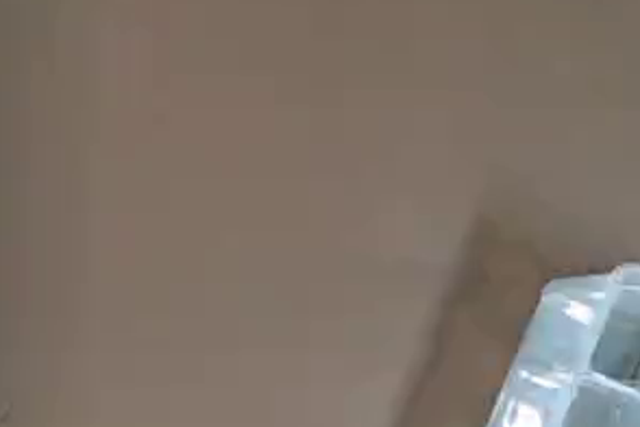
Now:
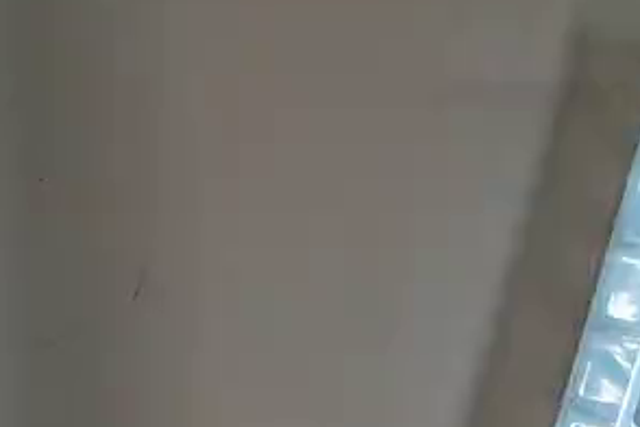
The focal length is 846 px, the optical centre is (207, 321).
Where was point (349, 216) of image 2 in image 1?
[231, 370]
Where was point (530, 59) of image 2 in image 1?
[429, 242]
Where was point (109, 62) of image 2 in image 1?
[10, 177]
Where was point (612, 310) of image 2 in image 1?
out of view
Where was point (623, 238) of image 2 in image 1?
out of view
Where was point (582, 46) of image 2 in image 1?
[481, 238]
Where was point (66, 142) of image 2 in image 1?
out of view
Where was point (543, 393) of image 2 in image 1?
out of view
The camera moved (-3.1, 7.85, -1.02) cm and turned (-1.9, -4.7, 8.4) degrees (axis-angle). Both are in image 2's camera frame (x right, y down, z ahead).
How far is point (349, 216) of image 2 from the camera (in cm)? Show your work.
Match in image 1: (231, 370)
Lens distortion: small
With the camera's turn undone = (231, 370) rotated by (1.9, 4.7, -8.4) degrees = (305, 333)
Parallax in y = 333 − 216 = 117 px
Pixels from centre = 333 − 321 = 12 px
Depth = (focal length × move down − pixels from centre × move ahead) ÷ parallax = (846 × 7.85 − 12 × (-1.02)) ÷ 117 = (6641.1 − (-12.24)) ÷ 117 = 6653.34 ÷ 117 = 56.9 cm
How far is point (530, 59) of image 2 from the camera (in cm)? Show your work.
Match in image 1: (429, 242)
Lens distortion: small
With the camera's turn undone = (429, 242) rotated by (1.9, 4.7, -8.4) degrees = (489, 174)
Parallax in y = 174 − 59 = 115 px
Pixels from centre = 174 − 321 = -147 px
Depth = (focal length × move down − pixels from centre × move ahead) ÷ parallax = (846 × 7.85 − (-147) × (-1.02)) ÷ 115 = (6641.1 − 149.94) ÷ 115 = 6491.16 ÷ 115 = 56.4 cm
